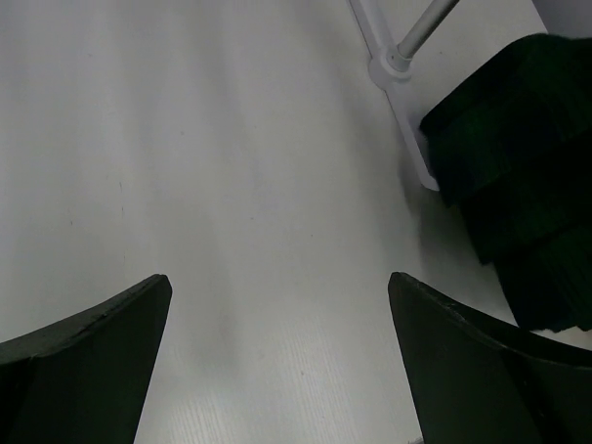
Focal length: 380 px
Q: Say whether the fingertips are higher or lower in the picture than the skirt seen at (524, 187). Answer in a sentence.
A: The fingertips are lower in the picture.
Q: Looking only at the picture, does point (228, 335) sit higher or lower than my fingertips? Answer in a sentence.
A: In the picture, point (228, 335) appears lower than the fingertips.
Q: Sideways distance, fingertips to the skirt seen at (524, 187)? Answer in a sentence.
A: Taken left-right from the claw, the skirt seen at (524, 187) is located 0.235 metres to the right.
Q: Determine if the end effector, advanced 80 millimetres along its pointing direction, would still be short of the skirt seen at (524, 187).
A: Yes
